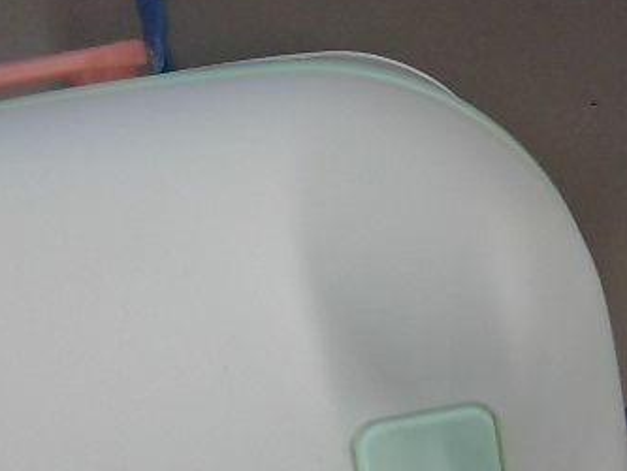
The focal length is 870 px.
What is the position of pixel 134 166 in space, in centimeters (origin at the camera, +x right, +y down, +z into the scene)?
(-3.2, -1.2, 16.1)

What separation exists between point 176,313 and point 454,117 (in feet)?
0.207

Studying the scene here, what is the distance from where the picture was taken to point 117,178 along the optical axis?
0.530ft

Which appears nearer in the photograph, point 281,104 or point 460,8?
point 281,104

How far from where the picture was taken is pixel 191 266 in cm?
16.2

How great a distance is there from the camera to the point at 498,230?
0.516ft

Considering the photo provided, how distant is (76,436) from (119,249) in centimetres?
3.8

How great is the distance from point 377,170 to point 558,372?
0.051 m

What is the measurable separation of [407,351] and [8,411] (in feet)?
0.250

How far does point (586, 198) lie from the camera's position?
31.9 cm

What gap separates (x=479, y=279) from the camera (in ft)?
0.517

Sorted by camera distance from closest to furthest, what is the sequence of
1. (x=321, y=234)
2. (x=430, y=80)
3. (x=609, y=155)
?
(x=321, y=234) < (x=430, y=80) < (x=609, y=155)

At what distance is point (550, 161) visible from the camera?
31.6 centimetres

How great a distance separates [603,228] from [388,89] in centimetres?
18.7

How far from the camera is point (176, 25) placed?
0.318m

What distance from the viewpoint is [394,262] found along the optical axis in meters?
0.158

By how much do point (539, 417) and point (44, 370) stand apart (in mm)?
93

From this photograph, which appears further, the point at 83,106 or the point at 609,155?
the point at 609,155

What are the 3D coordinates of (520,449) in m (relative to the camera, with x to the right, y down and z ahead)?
(0.039, 0.040, 0.161)

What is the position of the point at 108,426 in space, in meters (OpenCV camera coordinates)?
(-0.038, 0.036, 0.171)

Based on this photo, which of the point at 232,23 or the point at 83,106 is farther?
the point at 232,23

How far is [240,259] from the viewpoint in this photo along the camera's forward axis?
0.160 meters

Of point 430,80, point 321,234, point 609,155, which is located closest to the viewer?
point 321,234
